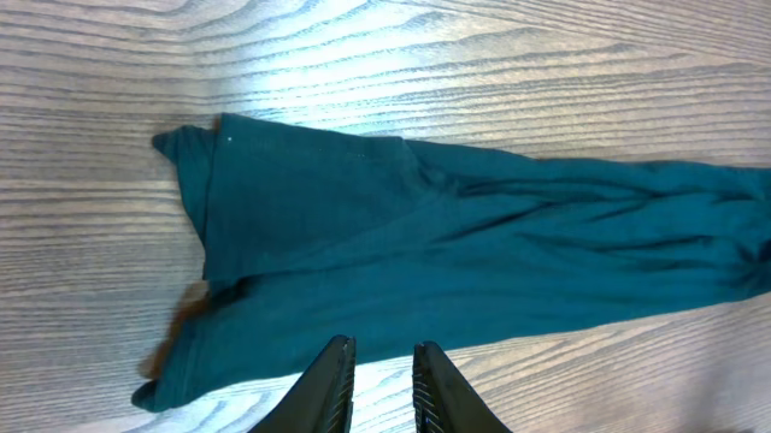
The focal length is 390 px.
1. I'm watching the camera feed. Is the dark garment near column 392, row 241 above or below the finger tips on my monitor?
above
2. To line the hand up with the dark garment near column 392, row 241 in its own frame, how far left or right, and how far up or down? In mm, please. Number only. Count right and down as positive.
[+4, +68]
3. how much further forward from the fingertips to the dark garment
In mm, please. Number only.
176
